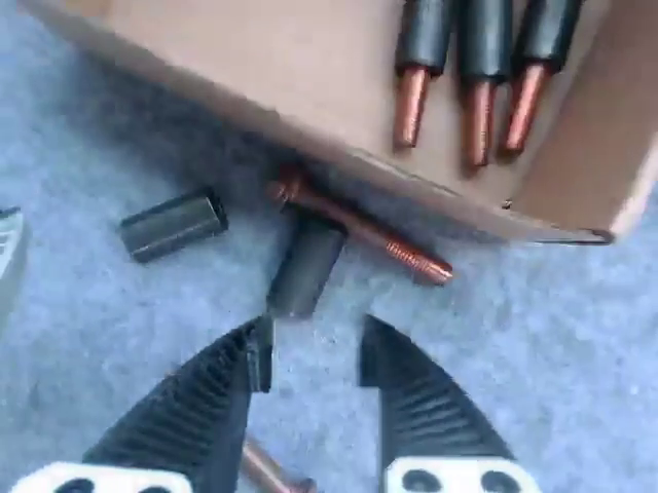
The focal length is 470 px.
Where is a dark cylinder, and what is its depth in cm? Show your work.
Pixel: (190, 218)
Edge pixels: (125, 244), (221, 206)
Apparent span = √((221 − 125)² + (244 − 206)²) = 103 px
True span ≈ 3.7 cm
Distance from the camera = focal length × true span / apparent span = 470 × 3.7 / 103 = 16.9 cm
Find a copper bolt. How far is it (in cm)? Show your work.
Pixel: (291, 189)
Edge pixels: (278, 181), (452, 272)
Apparent span = √((452 − 278)² + (272 − 181)²) = 196 px
True span ≈ 7.3 cm
Distance from the camera = focal length × true span / apparent span = 470 × 7.3 / 196 = 17.5 cm
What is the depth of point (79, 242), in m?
0.189
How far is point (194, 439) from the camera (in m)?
0.083
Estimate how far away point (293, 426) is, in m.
0.182
